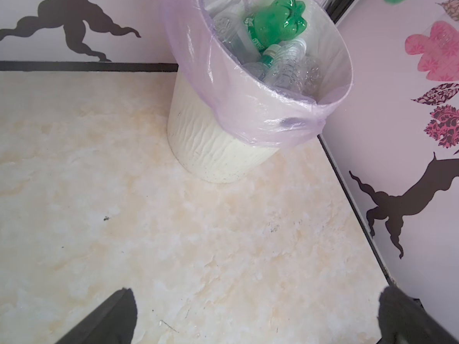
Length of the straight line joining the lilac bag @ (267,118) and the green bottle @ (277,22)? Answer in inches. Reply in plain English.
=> The distance separating the lilac bag @ (267,118) and the green bottle @ (277,22) is roughly 7.1 inches.
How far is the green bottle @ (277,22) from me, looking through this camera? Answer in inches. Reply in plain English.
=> The green bottle @ (277,22) is at a depth of 16.2 inches.
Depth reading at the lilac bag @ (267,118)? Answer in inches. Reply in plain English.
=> The depth at the lilac bag @ (267,118) is 12.7 inches.
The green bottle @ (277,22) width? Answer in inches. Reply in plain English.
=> To fit around the green bottle @ (277,22), the fingers should spread 2.4 inches.
